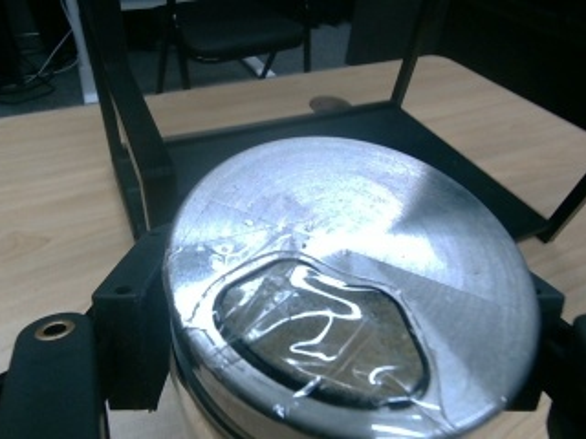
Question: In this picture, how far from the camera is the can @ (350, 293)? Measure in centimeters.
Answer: 7.3

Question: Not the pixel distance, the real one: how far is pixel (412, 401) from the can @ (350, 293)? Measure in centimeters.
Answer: 2.0

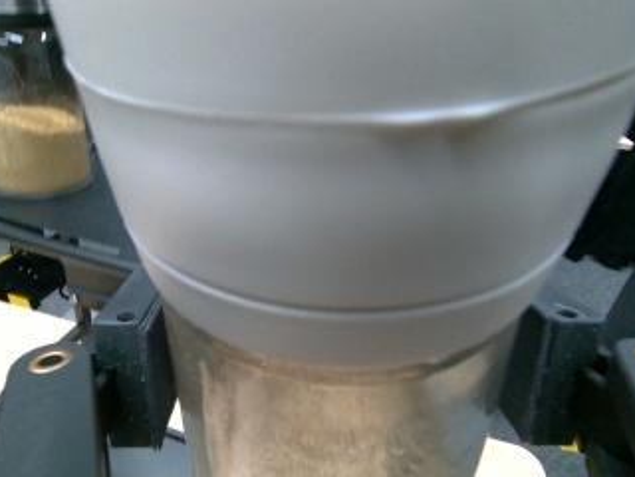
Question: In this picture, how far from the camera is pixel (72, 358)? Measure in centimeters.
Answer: 6.2

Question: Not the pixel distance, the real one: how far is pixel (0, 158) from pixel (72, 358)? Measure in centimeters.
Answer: 22.9

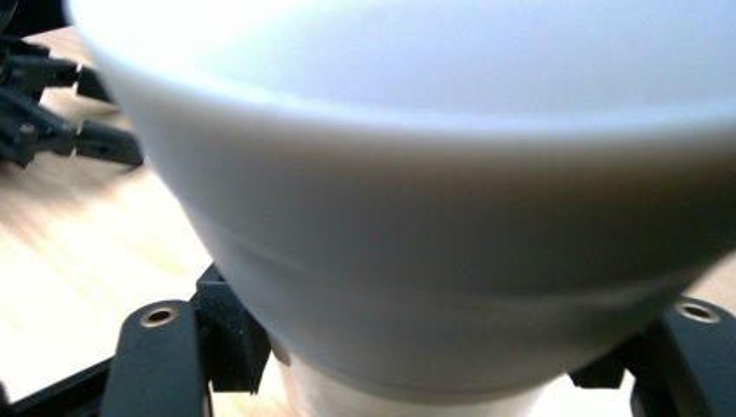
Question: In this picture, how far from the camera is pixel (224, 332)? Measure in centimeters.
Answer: 7.1

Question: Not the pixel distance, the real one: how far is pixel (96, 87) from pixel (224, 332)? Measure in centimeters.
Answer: 27.6

